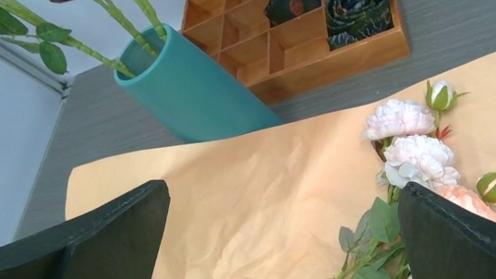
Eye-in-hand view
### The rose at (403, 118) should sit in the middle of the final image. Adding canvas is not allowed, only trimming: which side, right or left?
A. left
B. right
A. left

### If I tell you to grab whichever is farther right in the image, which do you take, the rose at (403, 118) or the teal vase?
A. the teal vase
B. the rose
B. the rose

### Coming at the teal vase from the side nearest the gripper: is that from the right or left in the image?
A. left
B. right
B. right

